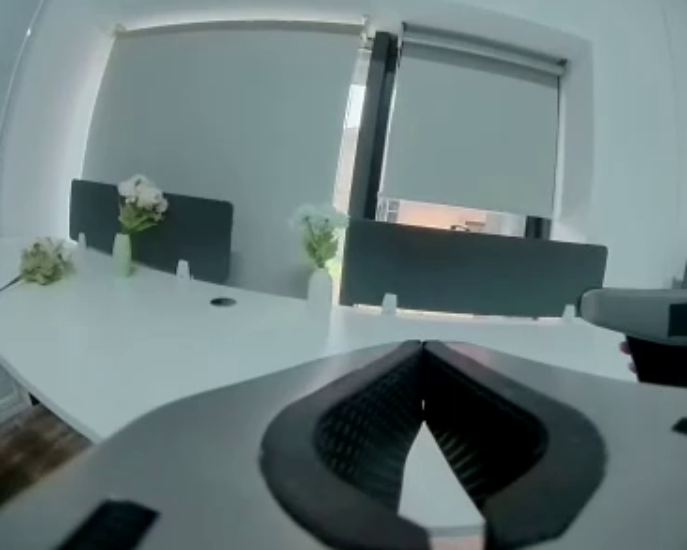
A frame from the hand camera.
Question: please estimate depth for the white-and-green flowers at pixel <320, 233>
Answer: 700 mm

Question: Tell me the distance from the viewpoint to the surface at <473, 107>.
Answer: 822 mm

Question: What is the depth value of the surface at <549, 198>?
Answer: 853 mm

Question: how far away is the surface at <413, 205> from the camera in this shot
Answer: 1003 mm

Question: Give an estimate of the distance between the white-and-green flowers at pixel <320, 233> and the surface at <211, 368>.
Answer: 379 mm

